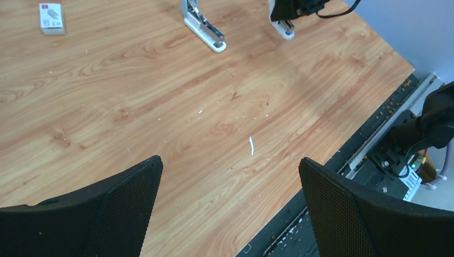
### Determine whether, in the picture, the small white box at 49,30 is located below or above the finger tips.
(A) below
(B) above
B

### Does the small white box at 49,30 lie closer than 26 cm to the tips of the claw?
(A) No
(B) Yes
A

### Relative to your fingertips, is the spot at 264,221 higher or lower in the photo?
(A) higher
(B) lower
B

